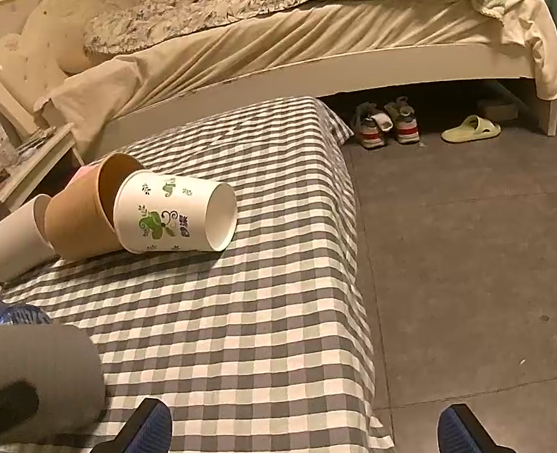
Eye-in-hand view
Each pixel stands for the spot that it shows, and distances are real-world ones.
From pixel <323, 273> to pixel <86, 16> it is 90.7 inches.
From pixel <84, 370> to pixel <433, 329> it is 28.7 inches.
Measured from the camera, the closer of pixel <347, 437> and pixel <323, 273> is pixel <347, 437>.
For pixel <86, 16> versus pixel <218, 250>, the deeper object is pixel <86, 16>.
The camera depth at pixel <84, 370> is 7.4 inches.
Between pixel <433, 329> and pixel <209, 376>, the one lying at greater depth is pixel <433, 329>.
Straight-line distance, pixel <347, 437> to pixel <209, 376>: 3.6 inches.
